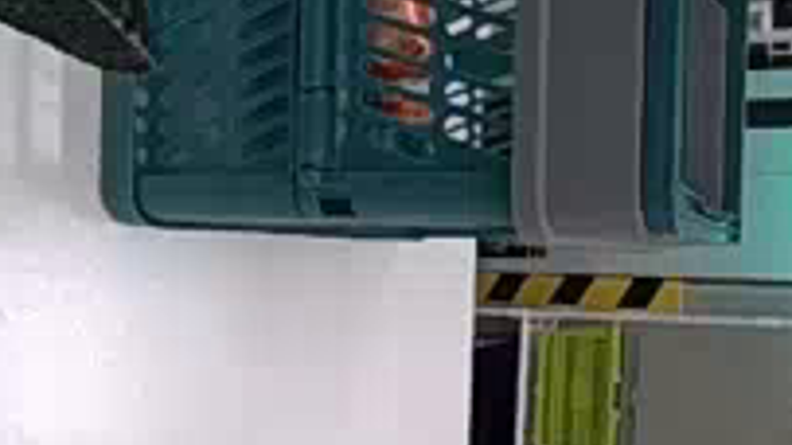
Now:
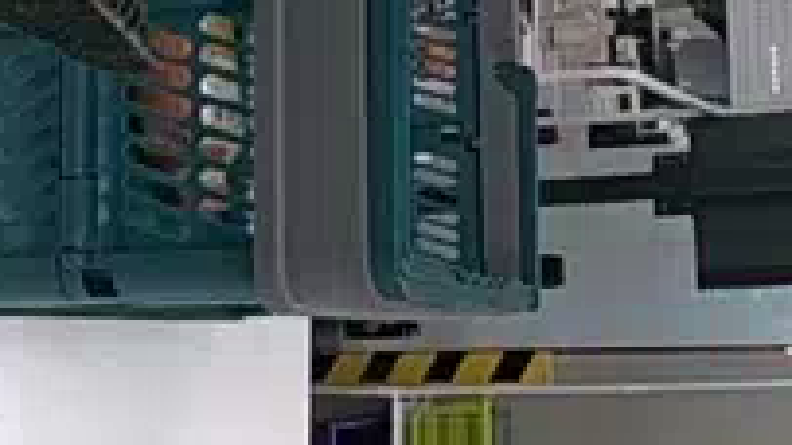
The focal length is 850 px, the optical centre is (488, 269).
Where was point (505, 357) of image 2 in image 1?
[633, 283]
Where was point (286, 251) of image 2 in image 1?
[546, 174]
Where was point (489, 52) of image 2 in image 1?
out of view
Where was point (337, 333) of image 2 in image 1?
hidden
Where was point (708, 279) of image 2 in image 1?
out of view
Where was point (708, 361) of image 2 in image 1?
out of view
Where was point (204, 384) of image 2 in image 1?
[384, 304]
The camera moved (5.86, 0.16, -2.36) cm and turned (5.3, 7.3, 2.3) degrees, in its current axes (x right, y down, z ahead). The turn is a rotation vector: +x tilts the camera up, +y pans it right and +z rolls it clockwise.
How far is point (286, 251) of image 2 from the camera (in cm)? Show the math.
Match in image 1: (546, 174)
Lens distortion: small
Without the rotation = (546, 174) rotated by (-5.3, -7.3, -2.3) degrees = (435, 253)
Shift in x = 435 - 286 = 149 px
Pixels from centre = 435 - 488 = -53 px
Depth = (focal length × move right - pixels from centre × move ahead) / shift = (850 × 5.86 - (-53) × (-2.36)) / 149 = (4981 - 125.08) / 149 = 4855.92 / 149 = 32.6 cm
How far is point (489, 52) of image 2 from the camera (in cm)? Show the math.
Match in image 1: out of view, so can't triangulate
Depth ≈ 61.7 cm
